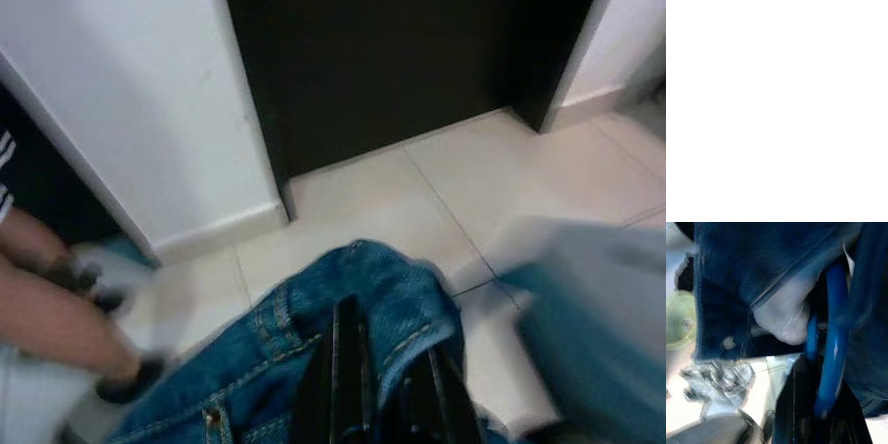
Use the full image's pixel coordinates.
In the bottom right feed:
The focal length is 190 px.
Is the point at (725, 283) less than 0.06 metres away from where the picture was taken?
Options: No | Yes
No
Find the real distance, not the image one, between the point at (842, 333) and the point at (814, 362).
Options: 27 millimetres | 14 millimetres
27 millimetres
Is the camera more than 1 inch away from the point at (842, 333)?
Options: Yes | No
Yes
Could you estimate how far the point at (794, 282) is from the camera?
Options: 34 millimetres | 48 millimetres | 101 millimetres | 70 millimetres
70 millimetres
